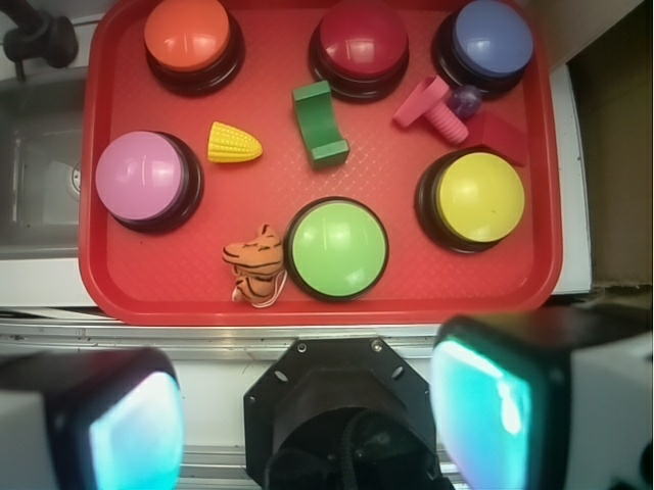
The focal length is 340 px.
If you push the yellow button @ (478, 197) toward the centre of the photo, on which side of it are you, left or right?
A: left
B: right
B
Dragging a cursor across the photo from the right edge to the left edge, which would it pass first, the yellow button @ (478, 197) or the orange tiger toy?
A: the yellow button
B: the orange tiger toy
A
After turning the image a quarter turn counterclockwise, would the pink screw @ (435, 109) sit below or above the orange tiger toy?
A: above
B: below
A
After applying np.flipud to the image, which would appear higher, the yellow button @ (478, 197) or the green arch block @ (318, 123)?
A: the yellow button
B: the green arch block
A
Would the pink screw @ (435, 109) be right of centre in a horizontally flipped copy of this image?
A: yes
B: no
B
For a loop over y counting up from 0 in top-left-origin pixel coordinates, which is reached first, the green arch block @ (318, 123) or the orange tiger toy?
A: the orange tiger toy
B: the green arch block
B
